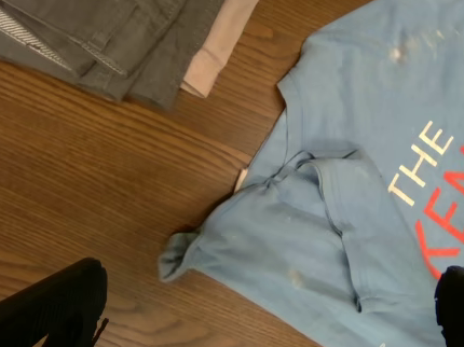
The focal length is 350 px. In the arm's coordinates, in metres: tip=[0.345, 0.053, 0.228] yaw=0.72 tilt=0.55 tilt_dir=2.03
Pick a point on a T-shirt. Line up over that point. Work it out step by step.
T-shirt: pixel (427, 170)
Where the gripper would land: (234, 209)
Offset right in the picture ≈ 0.194 m
Offset up in the picture ≈ 0.038 m
Picture right, in the arm's axes = (cos(yaw), sin(yaw)) = (cos(0.72), sin(0.72)) = (0.752, 0.659)
Picture up, in the arm's axes = (-sin(yaw), cos(yaw)) = (-0.659, 0.752)
Move = offset right · picture right + offset up · picture up = 0.194 · (0.752, 0.659) + 0.038 · (-0.659, 0.752) = (0.121, 0.156) m
Target = tip + move = (0.345, 0.053) + (0.121, 0.156) = (0.466, 0.209) m
Distance to move = √(0.121² + 0.156²) = 0.197 m
Already lined up (within 0.02 m)? 0.197 ≥ 0.02, so no
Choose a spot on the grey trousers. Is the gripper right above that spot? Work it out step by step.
Grey trousers: pixel (116, 15)
Where the gripper would land: (234, 209)
Offset right in the picture ≈ -0.091 m
Offset up in the picture ≈ 0.144 m
Picture right, in the arm's axes = (cos(yaw), sin(yaw)) = (cos(0.72), sin(0.72)) = (0.752, 0.659)
Picture up, in the arm's axes = (-sin(yaw), cos(yaw)) = (-0.659, 0.752)
Move = offset right · picture right + offset up · picture up = -0.091 · (0.752, 0.659) + 0.144 · (-0.659, 0.752) = (-0.163, 0.048) m
Target = tip + move = (0.345, 0.053) + (-0.163, 0.048) = (0.182, 0.101) m
Distance to move = √((-0.163)² + 0.048²) = 0.170 m
Lined up (within 0.02 m)? 0.170 ≥ 0.02, so no
